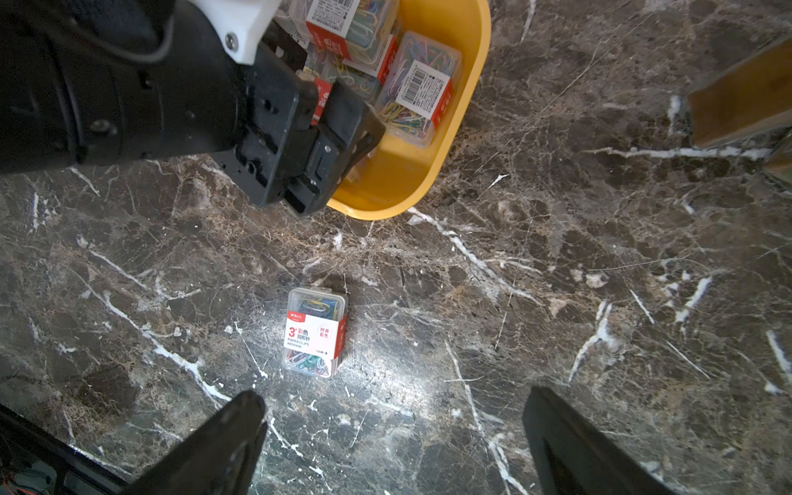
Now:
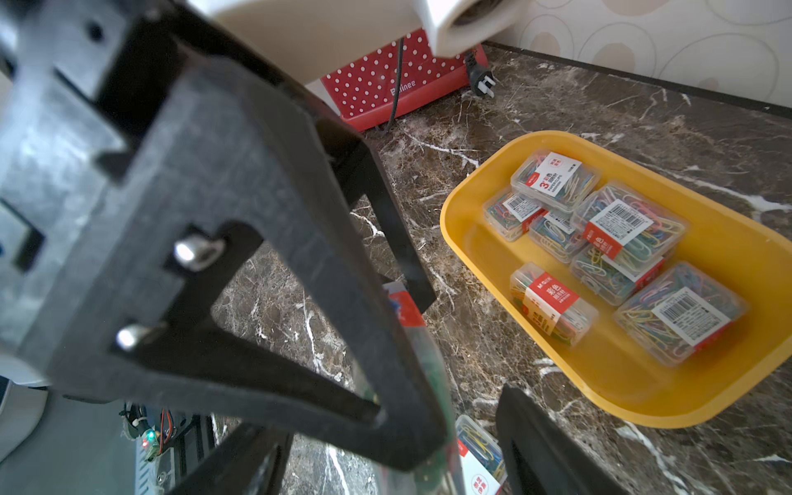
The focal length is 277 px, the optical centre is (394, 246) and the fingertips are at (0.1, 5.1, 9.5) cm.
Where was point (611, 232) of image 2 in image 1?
[330, 25]
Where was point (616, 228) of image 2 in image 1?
[333, 17]
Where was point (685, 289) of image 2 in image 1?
[415, 62]
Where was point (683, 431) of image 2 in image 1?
[447, 194]
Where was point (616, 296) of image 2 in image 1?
[368, 101]
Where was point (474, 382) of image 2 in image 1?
[297, 254]
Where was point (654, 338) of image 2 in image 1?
[407, 127]
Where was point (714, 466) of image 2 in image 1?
[469, 208]
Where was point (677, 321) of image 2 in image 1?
[415, 100]
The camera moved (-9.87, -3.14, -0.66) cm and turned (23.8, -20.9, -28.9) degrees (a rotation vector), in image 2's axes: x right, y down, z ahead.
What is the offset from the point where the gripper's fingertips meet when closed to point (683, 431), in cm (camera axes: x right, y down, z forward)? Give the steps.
In image 1: (447, 194)
Lens distortion: small
Corrected for the turn = (447, 194) rotated by (-23.8, 20.9, 28.9) degrees = (557, 377)
Parallax in x = 557 − 683 = -126 px
Pixels from centre = 557 − 394 = 163 px
Depth = (focal length × move right − pixels from centre × move ahead) / parallax = (277 × (-9.87) − 163 × (-0.66)) / (-126) = (-2733.99 − (-107.58)) / (-126) = -2626.41 / (-126) = 20.8 cm
Right of the camera ≈ 21.8 cm
Down from the camera ≈ 13.1 cm
Offset = (right, down, depth) − fingertips = (21.8, 13.1, 20.8) − (0.1, 5.1, 9.5) = (21.7, 8.0, 11.3) cm
Would the fingertips close on that exact spot? no
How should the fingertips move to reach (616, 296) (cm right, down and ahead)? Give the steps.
In image 1: (368, 101)
Lens distortion: small
Corrected for the turn = (368, 101) rotated by (-23.8, 20.9, 28.9) degrees = (509, 249)
Parallax in x = 509 − 616 = -107 px
Pixels from centre = 509 − 394 = 115 px
Depth = (focal length × move right − pixels from centre × move ahead) / parallax = (277 × (-9.87) − 115 × (-0.66)) / (-107) = (-2733.99 − (-75.9)) / (-107) = -2658.09 / (-107) = 24.8 cm
Right of the camera ≈ 19.8 cm
Down from the camera ≈ 4.2 cm
Offset = (right, down, depth) − fingertips = (19.8, 4.2, 24.8) − (0.1, 5.1, 9.5) = (19.7, -0.9, 15.3) cm
Would the fingertips close on that exact spot? no
